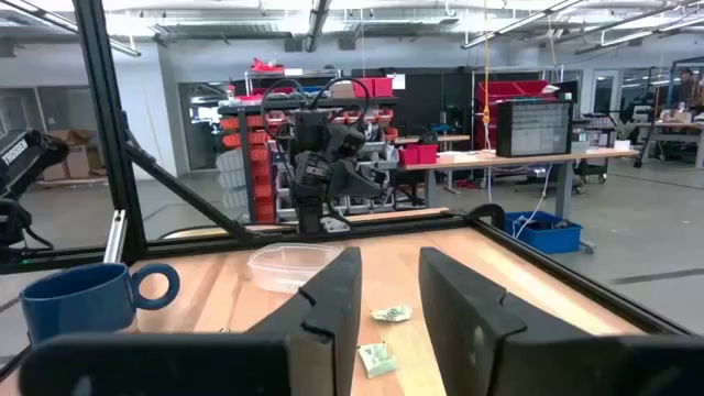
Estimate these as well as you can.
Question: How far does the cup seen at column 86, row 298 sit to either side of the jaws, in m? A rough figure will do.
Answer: Left by 0.31 meters.

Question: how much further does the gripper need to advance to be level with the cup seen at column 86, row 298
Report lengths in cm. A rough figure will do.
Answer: 24 centimeters.

